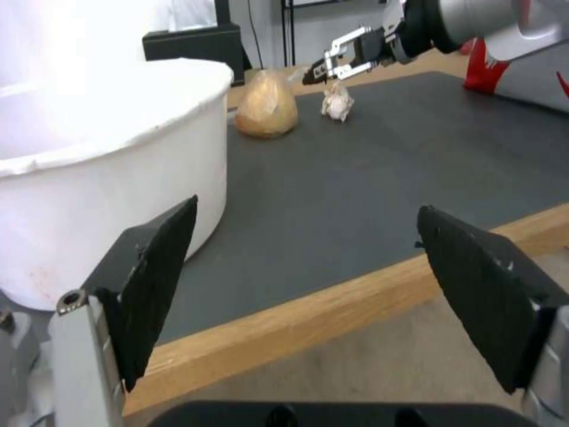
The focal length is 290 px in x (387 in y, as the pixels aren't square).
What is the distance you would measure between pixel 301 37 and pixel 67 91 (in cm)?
314.7

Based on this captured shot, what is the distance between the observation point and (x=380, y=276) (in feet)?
0.67

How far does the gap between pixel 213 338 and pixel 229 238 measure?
3.03 inches

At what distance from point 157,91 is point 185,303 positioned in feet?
0.69

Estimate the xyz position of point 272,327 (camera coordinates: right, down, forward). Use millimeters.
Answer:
(-7, 54, 184)

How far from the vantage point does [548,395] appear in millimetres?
70

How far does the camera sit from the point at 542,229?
22.9 centimetres

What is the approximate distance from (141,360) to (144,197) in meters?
0.11

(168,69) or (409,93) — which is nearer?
(168,69)

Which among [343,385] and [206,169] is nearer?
[206,169]

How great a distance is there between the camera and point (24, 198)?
0.488 ft

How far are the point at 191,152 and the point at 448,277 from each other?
158 millimetres

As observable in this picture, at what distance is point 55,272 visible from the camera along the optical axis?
17.9 cm

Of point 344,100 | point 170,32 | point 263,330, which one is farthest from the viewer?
point 170,32

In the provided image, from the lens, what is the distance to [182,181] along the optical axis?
193mm

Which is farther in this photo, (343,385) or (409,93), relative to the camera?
(343,385)

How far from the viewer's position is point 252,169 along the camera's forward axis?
336 millimetres

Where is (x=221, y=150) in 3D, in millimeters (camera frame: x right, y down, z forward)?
(-51, -40, 239)

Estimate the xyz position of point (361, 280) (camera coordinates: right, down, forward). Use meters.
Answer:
(0.055, 0.035, 0.204)

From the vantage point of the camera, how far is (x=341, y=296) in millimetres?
195

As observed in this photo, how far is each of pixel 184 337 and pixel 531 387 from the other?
166 millimetres

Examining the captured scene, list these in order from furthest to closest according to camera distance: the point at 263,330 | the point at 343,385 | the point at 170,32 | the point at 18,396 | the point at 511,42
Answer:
the point at 343,385 > the point at 170,32 > the point at 511,42 > the point at 263,330 > the point at 18,396

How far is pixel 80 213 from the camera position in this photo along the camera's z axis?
6.32 inches
